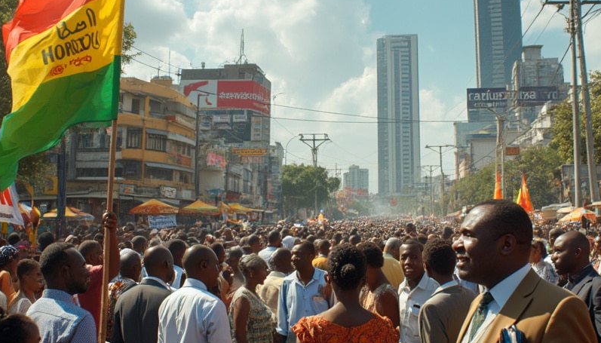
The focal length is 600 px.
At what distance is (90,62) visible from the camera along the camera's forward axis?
6120 millimetres

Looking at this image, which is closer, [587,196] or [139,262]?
[139,262]

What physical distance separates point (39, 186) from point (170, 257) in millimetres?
43542

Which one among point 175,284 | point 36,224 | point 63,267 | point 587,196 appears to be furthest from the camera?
point 587,196

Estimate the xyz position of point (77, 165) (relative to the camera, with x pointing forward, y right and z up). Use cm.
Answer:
(5166, -1800, 49)

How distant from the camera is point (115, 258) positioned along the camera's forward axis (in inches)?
225

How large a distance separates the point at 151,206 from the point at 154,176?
83.4ft

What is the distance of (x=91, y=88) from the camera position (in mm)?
6064

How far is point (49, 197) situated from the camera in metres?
50.2

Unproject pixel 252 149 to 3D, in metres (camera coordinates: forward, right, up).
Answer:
(62.75, -4.72, 2.25)

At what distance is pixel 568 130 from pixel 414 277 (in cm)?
3470

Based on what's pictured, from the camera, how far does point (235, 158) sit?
257 ft

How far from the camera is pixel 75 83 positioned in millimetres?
6097

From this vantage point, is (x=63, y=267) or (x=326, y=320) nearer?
(x=326, y=320)

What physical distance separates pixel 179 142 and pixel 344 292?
5512cm

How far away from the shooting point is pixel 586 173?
161 ft

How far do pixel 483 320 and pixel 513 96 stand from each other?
72.1m

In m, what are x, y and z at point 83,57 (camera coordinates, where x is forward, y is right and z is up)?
(6.16, -2.09, 1.11)

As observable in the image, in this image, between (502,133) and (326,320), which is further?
(502,133)

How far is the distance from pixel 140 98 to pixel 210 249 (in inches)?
2027

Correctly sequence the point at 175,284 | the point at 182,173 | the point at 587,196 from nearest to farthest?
the point at 175,284
the point at 587,196
the point at 182,173

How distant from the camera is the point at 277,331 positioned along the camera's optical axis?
21.5ft

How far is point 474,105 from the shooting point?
2745 inches
